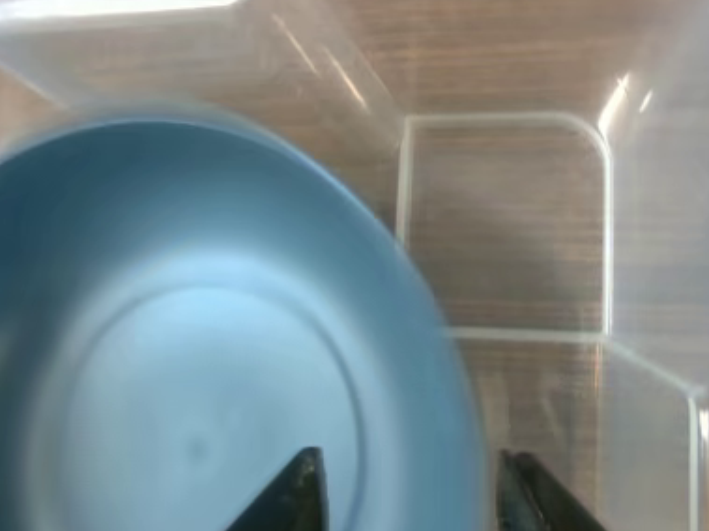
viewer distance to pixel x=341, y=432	20 centimetres
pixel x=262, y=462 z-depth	20 centimetres
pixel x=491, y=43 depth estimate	21 centimetres
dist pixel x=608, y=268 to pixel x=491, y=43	9 centimetres
